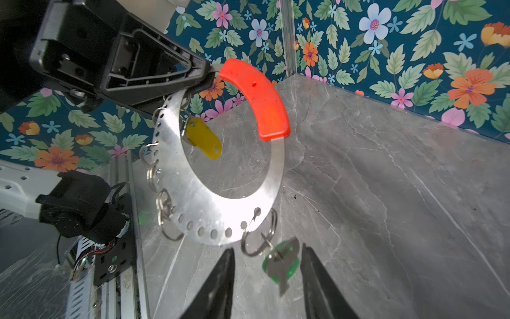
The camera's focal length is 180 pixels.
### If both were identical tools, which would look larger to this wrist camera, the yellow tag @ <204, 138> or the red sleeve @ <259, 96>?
the red sleeve

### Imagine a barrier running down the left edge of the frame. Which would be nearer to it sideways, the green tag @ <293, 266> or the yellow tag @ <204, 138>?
the yellow tag

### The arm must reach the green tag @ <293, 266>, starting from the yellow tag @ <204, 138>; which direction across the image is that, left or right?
right

